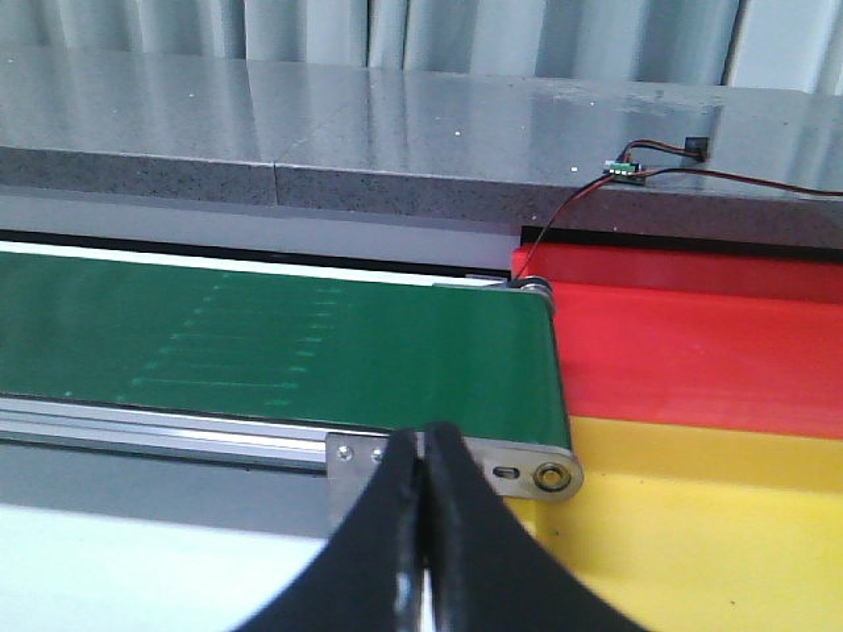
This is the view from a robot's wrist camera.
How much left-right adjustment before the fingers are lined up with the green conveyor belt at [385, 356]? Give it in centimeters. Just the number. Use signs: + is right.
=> -2.2
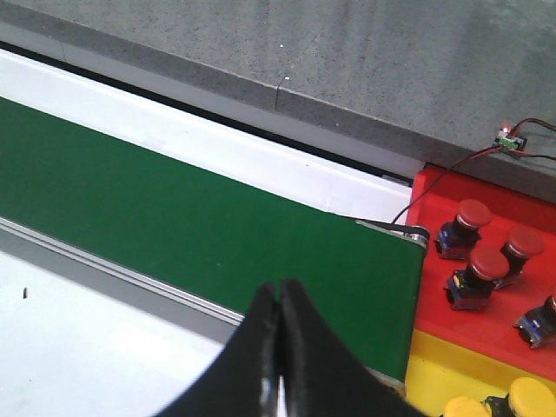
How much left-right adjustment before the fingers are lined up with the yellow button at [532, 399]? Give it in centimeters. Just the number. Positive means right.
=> +20.2
